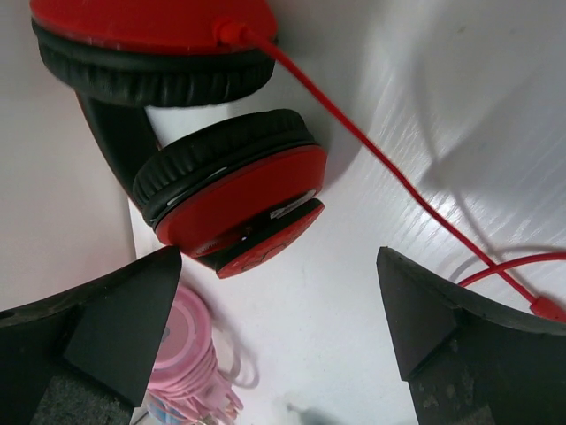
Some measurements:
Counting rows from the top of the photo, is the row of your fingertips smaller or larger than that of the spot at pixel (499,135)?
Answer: larger
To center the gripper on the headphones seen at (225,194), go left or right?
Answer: left
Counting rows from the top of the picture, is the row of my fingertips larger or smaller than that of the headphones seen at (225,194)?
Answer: larger
